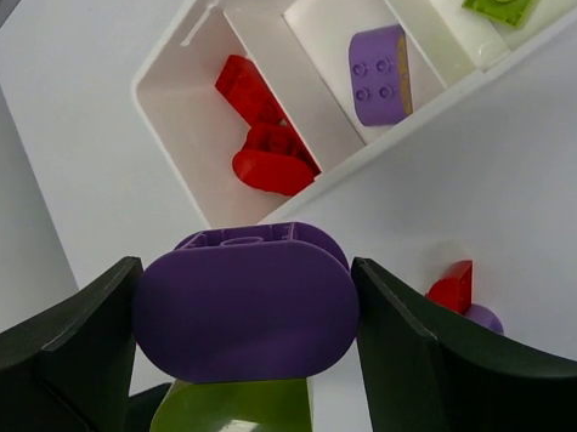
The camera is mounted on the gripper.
Question: Looking at the gripper camera image, is the purple lego at (378, 51) wider than 5.2 cm? Return a boolean.
Answer: False

Question: In this wrist photo, which way must the purple lego at (378, 51) be shifted sideways to sit at the horizontal centre?
Answer: left

